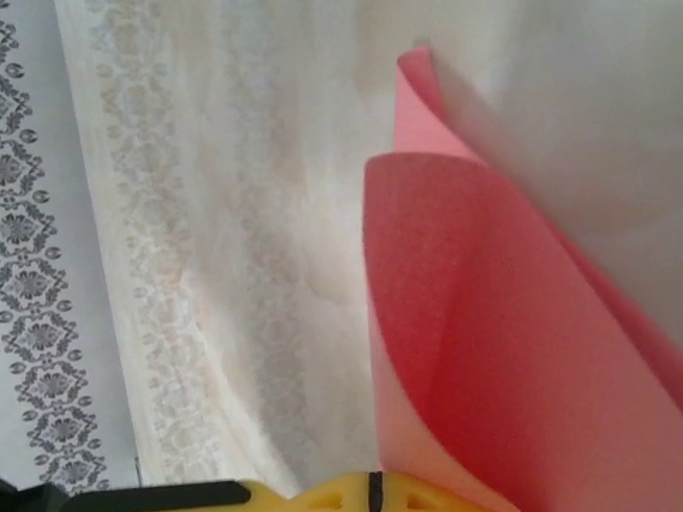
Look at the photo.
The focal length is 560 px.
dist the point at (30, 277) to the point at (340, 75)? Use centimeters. Close to 58.8 cm.
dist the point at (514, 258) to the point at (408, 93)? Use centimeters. Close to 3.0 cm.
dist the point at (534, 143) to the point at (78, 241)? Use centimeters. Close to 61.8 cm.
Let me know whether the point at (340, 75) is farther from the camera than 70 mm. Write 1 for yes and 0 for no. 1
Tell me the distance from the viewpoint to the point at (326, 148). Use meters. About 0.114 m from the camera.
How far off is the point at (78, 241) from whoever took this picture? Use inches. Maybe 23.9 in.
